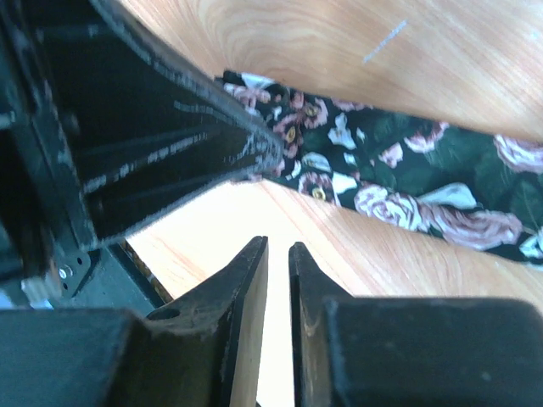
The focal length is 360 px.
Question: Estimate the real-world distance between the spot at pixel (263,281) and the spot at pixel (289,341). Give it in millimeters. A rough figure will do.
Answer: I'd say 99 mm.

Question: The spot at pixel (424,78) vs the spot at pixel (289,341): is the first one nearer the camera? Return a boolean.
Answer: True

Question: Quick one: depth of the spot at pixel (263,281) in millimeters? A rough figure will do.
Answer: Its depth is about 135 mm.

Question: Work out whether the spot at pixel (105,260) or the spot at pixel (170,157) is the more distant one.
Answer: The spot at pixel (105,260) is more distant.

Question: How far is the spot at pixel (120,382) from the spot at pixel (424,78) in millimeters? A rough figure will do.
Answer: Just about 148 mm.

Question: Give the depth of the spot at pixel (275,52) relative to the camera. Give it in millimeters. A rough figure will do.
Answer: About 173 mm from the camera.

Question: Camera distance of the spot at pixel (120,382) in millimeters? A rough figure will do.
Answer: Its depth is about 36 mm.

